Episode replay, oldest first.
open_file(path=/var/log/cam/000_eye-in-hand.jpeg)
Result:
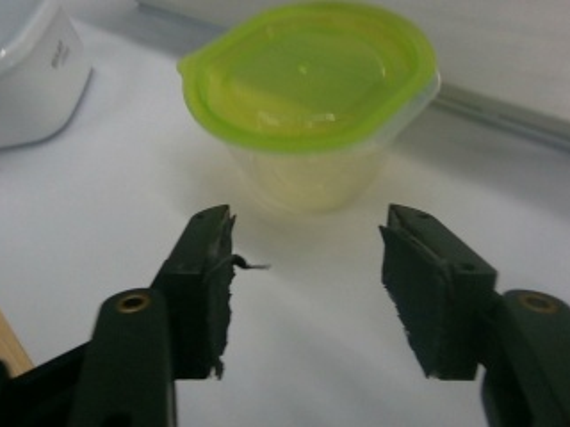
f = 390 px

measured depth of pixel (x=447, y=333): 2.8 inches
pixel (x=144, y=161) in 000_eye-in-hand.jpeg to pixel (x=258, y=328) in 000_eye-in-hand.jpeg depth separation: 2.9 inches
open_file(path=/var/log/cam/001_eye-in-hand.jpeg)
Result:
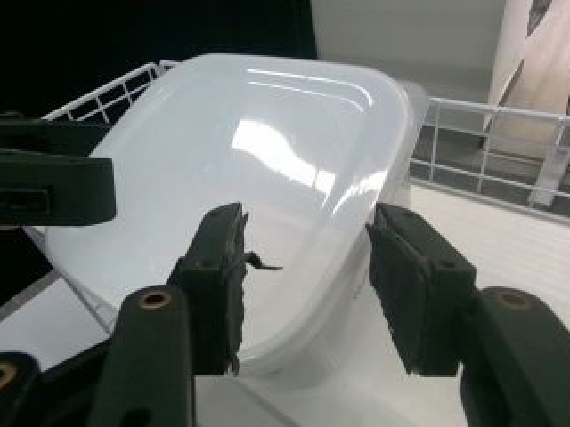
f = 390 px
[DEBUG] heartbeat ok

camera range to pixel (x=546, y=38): 85.2 inches
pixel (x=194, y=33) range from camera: 48.2 inches
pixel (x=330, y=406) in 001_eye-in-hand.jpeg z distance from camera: 5.5 inches
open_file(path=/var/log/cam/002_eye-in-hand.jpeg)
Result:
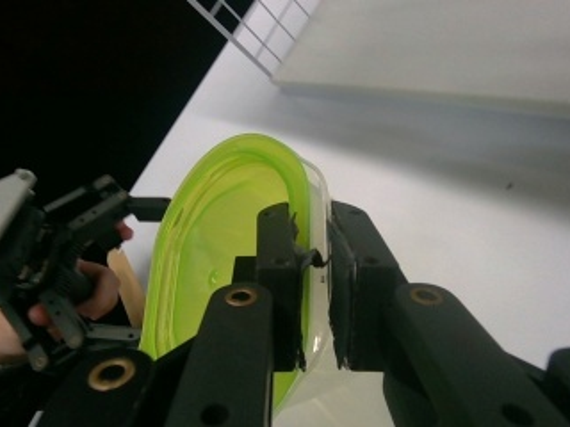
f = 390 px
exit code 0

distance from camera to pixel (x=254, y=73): 16.2 inches
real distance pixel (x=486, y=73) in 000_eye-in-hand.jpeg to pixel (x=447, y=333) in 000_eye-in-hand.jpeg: 7.6 inches
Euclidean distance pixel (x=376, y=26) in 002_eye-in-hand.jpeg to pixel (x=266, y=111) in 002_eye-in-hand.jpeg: 4.9 inches
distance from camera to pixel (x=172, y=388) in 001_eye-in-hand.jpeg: 2.0 inches
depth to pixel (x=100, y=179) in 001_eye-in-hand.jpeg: 5.3 inches
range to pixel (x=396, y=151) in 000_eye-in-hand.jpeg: 8.4 inches
